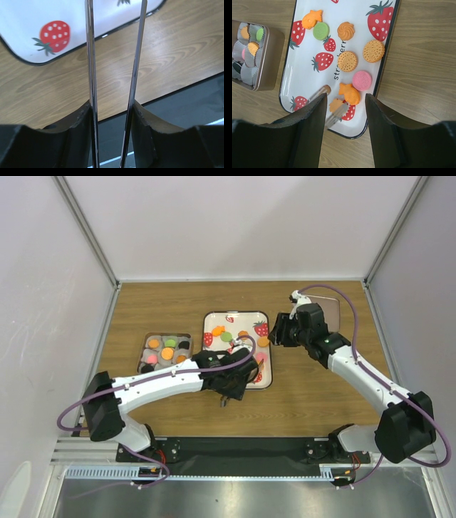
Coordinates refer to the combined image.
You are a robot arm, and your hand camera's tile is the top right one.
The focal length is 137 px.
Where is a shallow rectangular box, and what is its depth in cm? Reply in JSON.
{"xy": [270, 59], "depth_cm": 37.8}
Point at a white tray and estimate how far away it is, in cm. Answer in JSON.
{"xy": [358, 14], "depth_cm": 30.7}
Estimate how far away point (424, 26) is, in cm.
25.9
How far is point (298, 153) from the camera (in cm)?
6.6
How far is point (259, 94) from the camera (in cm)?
44.8
